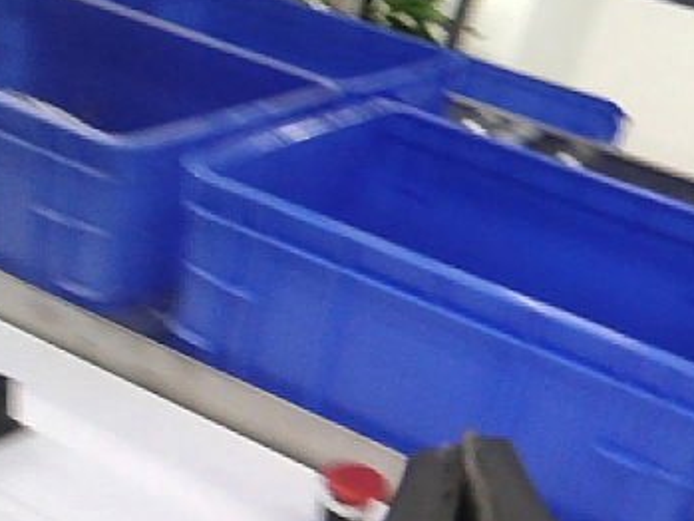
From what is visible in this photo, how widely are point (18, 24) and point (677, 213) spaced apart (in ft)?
2.49

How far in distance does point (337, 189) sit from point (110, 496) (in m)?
0.39

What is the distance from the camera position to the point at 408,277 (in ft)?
2.12

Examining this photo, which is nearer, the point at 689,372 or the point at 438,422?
the point at 689,372

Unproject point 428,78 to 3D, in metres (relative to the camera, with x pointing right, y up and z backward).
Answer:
(0.098, 0.218, -1.169)

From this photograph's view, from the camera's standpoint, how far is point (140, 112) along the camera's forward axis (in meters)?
1.11

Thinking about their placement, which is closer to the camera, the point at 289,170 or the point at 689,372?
the point at 689,372

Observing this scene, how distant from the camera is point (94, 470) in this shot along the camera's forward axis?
0.65 m

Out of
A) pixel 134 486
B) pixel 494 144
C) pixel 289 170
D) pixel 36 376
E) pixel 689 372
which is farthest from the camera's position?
pixel 494 144

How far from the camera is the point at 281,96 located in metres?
1.01

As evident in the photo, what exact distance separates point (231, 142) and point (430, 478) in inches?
29.38

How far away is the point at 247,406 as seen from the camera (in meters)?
0.73

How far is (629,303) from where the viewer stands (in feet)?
2.92

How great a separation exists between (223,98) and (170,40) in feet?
0.28

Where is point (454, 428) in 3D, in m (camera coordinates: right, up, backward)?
(0.074, -0.115, -0.668)

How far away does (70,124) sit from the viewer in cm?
75.0

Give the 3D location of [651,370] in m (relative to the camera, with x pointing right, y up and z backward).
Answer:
(0.184, -0.067, -0.580)

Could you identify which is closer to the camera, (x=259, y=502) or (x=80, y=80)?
(x=259, y=502)

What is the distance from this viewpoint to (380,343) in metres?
0.67

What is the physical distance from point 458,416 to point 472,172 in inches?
13.21

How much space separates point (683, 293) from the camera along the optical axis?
0.86 m

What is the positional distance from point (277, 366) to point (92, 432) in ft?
0.43

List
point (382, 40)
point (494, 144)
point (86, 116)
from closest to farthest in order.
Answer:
point (494, 144)
point (86, 116)
point (382, 40)
